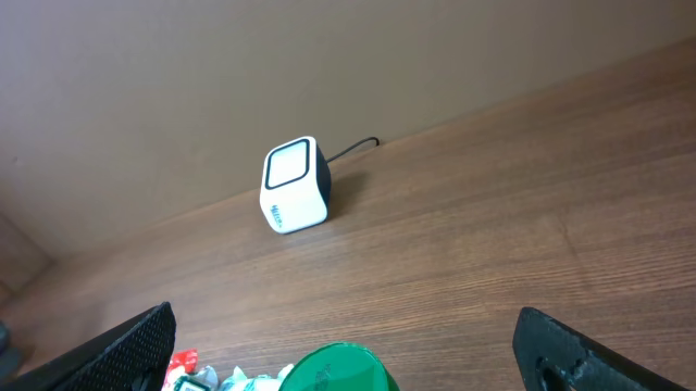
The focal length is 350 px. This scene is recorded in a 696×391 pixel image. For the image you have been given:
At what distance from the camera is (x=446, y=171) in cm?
45.9

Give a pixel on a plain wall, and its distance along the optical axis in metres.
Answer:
(325,54), 0.545 metres

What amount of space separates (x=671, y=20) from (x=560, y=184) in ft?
1.063

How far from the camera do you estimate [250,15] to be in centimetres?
52.9

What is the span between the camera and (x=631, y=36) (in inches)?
18.73

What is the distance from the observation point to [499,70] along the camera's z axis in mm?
523

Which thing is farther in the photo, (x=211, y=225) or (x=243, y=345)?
(x=211, y=225)

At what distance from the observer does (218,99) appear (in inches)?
24.08

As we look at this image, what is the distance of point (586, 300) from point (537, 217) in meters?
0.098

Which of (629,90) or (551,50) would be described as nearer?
(629,90)

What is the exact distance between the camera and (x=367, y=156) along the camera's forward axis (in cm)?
59.9

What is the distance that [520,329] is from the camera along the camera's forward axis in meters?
0.092

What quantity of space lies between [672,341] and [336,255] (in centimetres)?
28.9

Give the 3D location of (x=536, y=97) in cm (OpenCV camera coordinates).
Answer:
(28.2, -14.3, 51.5)

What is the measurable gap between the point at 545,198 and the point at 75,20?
73.3cm

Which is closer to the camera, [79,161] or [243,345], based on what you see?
[243,345]

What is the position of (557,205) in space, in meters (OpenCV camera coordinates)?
(0.200, 0.011, 0.329)

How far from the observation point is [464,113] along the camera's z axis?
56.6 centimetres
